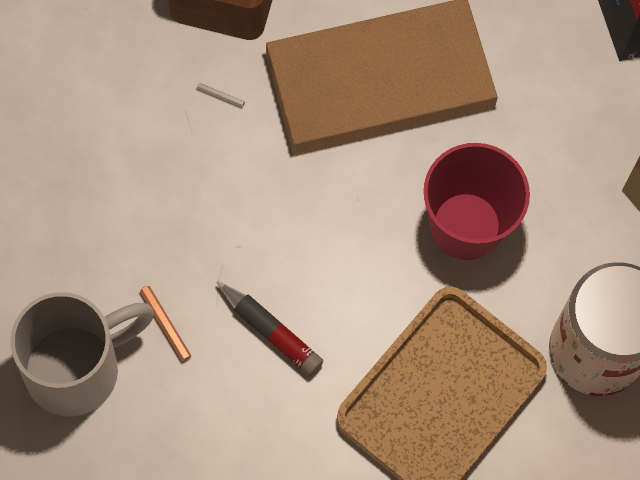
how far between the box @ column 380, row 76 and the marker @ column 273, row 330
0.22 meters.

From the camera, how far is the marker @ column 273, row 330?
1.52 meters.

For this image, determine the depth of pixel column 440, row 391.
1.52 meters.

How far from pixel column 461, row 114 is pixel column 440, row 391?
0.22 meters.

